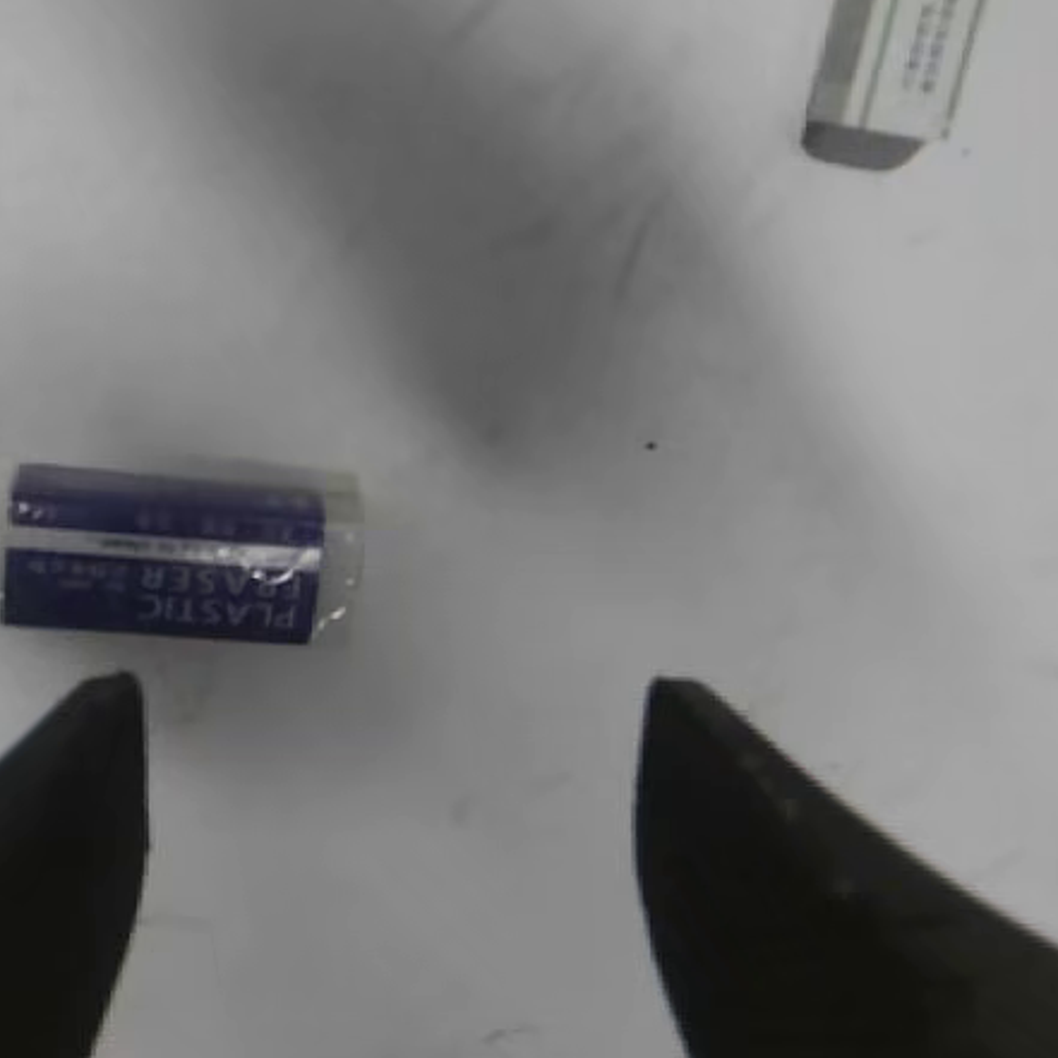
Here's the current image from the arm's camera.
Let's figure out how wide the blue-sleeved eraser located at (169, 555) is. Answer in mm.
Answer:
Best guess: 23 mm.
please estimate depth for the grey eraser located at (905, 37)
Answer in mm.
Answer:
That's 156 mm.
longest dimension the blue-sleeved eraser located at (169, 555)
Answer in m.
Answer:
Roughly 0.052 m at its longest.
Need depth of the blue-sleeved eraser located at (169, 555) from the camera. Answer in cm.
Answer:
It's 16.2 cm away.
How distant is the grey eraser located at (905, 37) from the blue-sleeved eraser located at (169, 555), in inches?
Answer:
I'd say 4.7 in.
